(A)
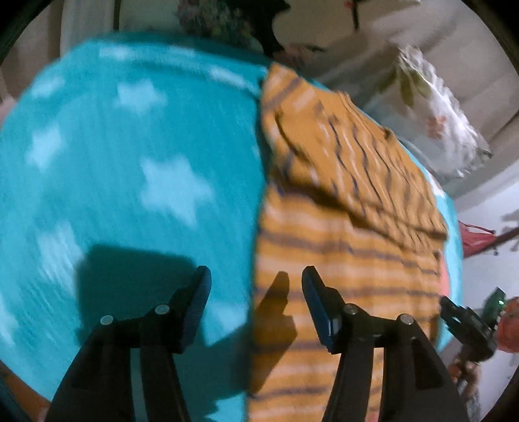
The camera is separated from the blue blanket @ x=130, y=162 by 5.3 inches.
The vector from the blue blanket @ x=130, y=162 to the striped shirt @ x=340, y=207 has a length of 7.5 inches.
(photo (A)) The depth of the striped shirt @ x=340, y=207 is 7.2 inches.
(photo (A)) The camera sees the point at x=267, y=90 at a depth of 7.7 inches.
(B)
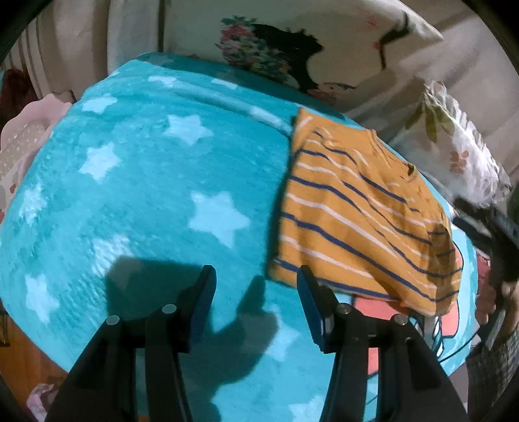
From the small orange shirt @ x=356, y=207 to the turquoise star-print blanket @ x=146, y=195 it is 8.2 inches.
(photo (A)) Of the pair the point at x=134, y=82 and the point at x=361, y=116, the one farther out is the point at x=361, y=116.
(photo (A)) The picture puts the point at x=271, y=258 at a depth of 5.9 inches.
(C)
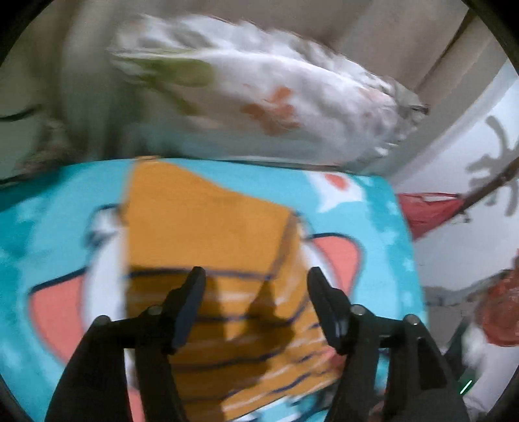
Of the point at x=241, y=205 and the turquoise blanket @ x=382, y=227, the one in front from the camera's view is the point at x=241, y=205.
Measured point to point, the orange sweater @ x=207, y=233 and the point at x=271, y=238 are 2.6 inches apart.
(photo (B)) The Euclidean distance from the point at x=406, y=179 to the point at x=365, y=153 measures 5.7 inches.
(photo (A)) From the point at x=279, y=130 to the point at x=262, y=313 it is 6.1 inches.
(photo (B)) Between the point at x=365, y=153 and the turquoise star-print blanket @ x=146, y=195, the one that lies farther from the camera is the point at x=365, y=153.
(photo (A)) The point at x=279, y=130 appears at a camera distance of 6.8 inches.
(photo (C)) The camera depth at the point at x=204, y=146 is 10.1 inches.
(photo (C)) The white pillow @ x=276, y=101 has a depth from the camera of 7.8 inches.
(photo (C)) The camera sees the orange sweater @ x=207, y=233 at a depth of 7.4 inches.
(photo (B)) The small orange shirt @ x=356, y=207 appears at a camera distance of 7.4 inches.
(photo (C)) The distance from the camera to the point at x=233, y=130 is 9.1 inches.
